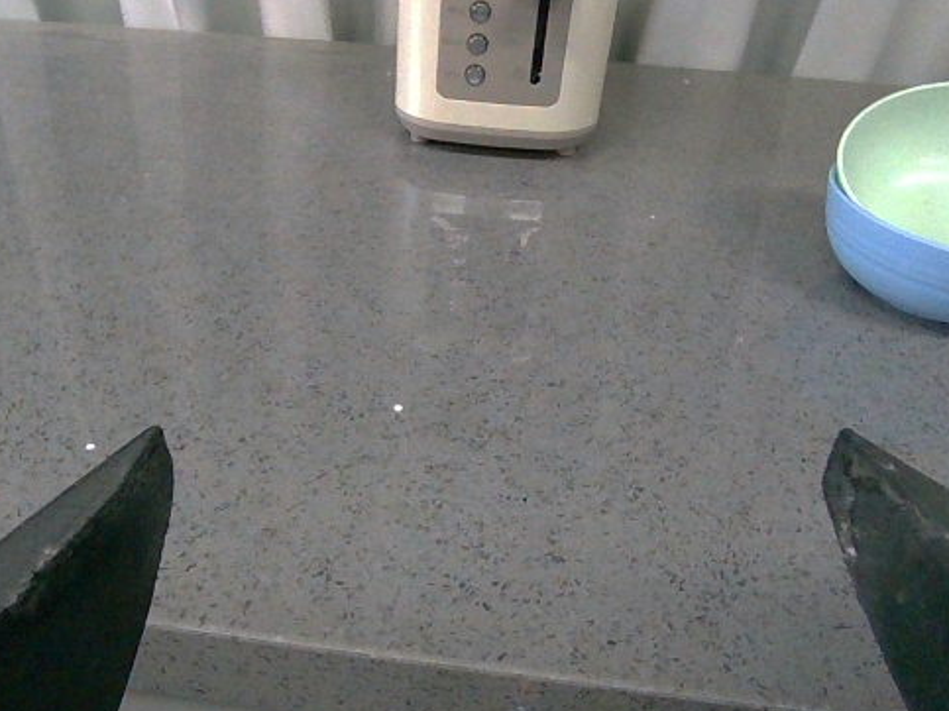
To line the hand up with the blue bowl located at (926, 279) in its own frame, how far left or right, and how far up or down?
0.232 m to the right and 0.110 m down
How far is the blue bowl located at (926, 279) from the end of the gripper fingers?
0.354 m
